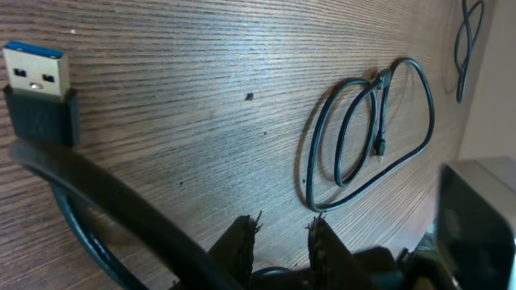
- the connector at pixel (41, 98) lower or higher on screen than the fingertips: higher
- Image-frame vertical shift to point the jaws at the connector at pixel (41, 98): up
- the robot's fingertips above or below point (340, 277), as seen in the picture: above
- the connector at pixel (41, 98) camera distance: 84 millimeters
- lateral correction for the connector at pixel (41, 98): 69 millimeters left
